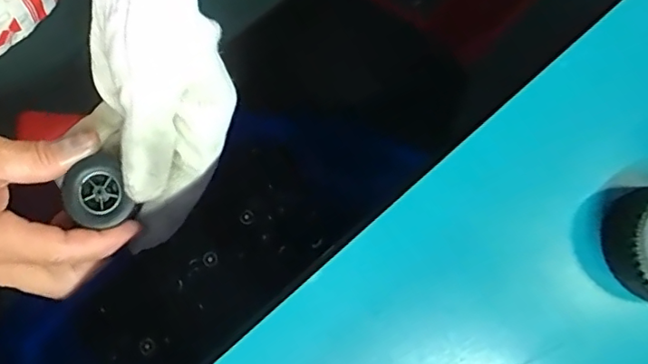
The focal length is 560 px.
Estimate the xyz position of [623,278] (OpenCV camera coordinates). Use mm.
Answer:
(93, 30, 206)

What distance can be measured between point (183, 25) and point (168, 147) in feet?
0.195

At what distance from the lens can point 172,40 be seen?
0.253 m

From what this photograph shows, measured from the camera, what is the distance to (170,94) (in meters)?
0.253

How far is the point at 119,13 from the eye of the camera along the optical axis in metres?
0.240

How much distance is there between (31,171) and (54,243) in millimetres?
38

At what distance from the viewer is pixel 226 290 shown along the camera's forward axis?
85.9cm

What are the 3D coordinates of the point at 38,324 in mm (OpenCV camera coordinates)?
(-352, 177, 647)

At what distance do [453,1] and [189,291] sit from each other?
546 mm

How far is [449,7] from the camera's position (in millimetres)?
663

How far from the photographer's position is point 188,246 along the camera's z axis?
863mm

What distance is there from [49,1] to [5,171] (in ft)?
0.341

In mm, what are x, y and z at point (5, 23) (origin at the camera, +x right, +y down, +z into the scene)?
(-168, -83, 263)

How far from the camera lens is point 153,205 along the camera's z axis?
28.1cm

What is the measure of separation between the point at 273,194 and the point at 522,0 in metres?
0.436

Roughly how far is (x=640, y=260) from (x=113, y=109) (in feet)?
0.755

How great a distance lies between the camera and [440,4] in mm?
668

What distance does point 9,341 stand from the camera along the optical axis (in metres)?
0.574
